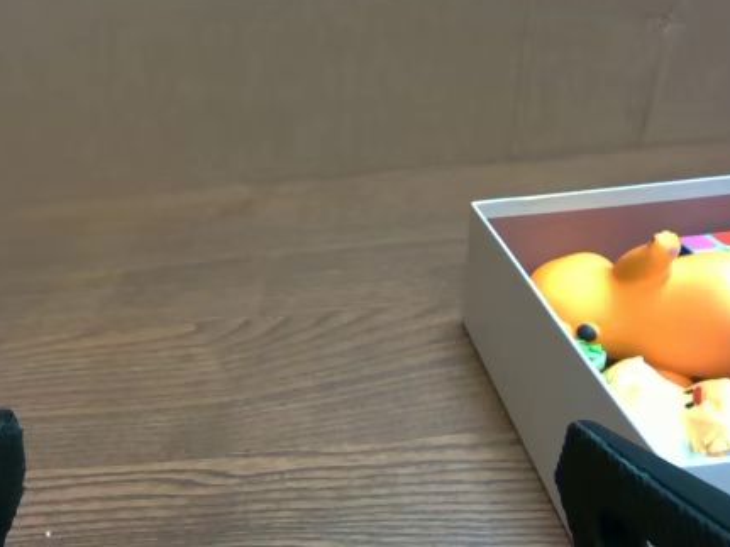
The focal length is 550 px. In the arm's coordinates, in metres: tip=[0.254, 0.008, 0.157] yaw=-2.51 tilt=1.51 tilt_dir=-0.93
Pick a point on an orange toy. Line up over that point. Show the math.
Orange toy: at (690, 312)
Going straight down, the gripper lands: below the picture
Offset right in the picture ≈ 0.186 m
Offset up in the picture ≈ 0.148 m
Picture right, in the arm's axes = (cos(yaw), sin(yaw)) = (cos(-2.51), sin(-2.51)) = (-0.807, -0.590)
Picture up, in the arm's axes = (-sin(yaw), cos(yaw)) = (0.590, -0.807)
Move = offset right × picture right + offset up × picture up = 0.186 × (-0.807, -0.590) + 0.148 × (0.590, -0.807) = (-0.063, -0.229) m
Goal = tip + move = (0.254, 0.008) + (-0.063, -0.229) = (0.191, -0.221) m
Length of the move = √((-0.063)² + (-0.229)²) = 0.238 m
Lined up before the move (within 0.02 m)? 0.238 ≥ 0.02, so no
